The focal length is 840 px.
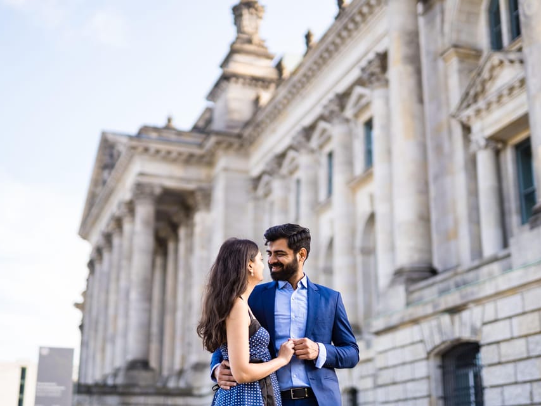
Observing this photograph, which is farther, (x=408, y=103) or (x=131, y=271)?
(x=131, y=271)

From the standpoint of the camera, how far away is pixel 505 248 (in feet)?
62.0

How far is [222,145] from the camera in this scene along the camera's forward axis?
138ft

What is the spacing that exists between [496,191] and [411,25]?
567cm

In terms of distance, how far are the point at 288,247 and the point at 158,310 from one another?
48281 mm

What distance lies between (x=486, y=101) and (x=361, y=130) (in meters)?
10.4

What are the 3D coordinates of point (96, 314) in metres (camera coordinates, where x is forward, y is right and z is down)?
(57.59, -11.99, 7.65)

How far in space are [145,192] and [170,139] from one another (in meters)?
3.06

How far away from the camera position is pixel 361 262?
30298 millimetres

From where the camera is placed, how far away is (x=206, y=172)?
145 ft

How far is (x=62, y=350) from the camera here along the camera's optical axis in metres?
15.4

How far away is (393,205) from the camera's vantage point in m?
24.7

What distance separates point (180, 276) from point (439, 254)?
27.4 meters

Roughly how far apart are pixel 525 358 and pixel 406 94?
9.74 metres

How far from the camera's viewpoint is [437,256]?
22412mm

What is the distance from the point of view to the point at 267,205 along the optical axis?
4116cm

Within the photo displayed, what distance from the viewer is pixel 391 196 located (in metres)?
26.1

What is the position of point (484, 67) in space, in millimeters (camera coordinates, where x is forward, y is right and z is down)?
(21137, 5418, -3433)

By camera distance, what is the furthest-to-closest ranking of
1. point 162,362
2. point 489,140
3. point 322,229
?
point 162,362, point 322,229, point 489,140

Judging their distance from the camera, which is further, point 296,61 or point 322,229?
point 296,61

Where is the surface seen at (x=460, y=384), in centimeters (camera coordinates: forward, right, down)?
(1860, 424, 405)

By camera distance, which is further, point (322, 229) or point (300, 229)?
point (322, 229)

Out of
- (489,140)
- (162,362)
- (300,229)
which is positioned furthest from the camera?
(162,362)
